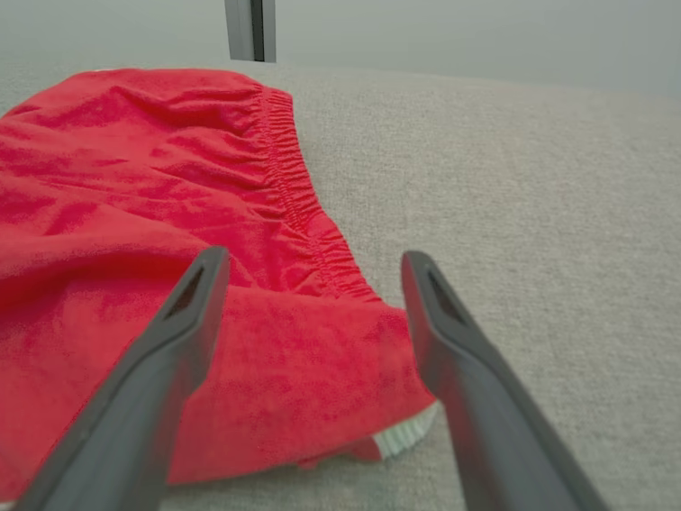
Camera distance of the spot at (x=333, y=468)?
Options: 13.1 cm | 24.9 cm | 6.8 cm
13.1 cm

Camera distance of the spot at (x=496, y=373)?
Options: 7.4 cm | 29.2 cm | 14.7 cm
7.4 cm

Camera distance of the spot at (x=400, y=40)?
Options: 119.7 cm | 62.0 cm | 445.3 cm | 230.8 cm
62.0 cm

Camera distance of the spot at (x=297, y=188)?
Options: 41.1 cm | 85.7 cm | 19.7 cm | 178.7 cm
19.7 cm

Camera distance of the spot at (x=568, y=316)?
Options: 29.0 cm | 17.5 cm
17.5 cm

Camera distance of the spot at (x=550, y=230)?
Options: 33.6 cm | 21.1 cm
21.1 cm

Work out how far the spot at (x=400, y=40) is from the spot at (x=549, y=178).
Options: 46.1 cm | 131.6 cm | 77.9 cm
46.1 cm

